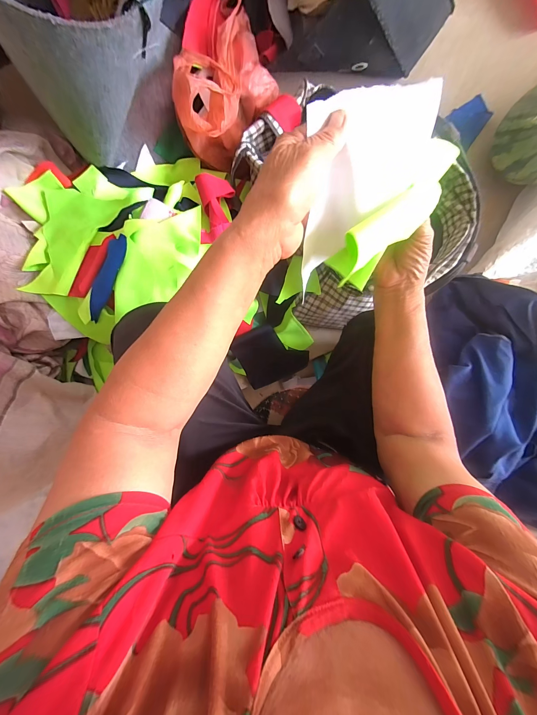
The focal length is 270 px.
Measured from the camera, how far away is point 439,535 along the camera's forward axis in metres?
0.209

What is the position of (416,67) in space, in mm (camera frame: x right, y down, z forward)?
(340, -665, 609)

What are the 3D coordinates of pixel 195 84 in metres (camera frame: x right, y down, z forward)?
(-0.121, -0.450, 0.439)

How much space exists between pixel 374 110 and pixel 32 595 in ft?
1.264

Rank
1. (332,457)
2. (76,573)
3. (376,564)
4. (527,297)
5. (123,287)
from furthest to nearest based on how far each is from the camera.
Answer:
1. (527,297)
2. (123,287)
3. (332,457)
4. (376,564)
5. (76,573)

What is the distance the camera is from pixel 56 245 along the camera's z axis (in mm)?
444

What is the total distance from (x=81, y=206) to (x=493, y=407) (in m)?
0.852

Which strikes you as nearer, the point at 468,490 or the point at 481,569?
the point at 481,569

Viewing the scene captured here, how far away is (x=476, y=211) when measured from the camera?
1.558 feet

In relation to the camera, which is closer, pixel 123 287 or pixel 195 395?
pixel 195 395

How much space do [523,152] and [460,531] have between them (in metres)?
0.744

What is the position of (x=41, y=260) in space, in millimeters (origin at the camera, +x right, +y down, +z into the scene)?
(-383, -164, 448)

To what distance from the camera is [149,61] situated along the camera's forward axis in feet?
1.569

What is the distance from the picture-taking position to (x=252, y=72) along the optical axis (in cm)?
50.1

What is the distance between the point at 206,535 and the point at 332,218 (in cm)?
31.0

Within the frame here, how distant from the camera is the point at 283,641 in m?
0.147

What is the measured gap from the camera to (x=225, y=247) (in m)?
0.197

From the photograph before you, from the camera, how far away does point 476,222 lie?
0.475 meters

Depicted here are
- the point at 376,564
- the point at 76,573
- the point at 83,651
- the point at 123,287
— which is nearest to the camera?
the point at 83,651

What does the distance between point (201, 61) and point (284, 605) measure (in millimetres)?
754

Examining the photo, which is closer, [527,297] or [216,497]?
[216,497]

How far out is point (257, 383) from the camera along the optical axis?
28.32 inches

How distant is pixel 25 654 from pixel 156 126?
0.743m
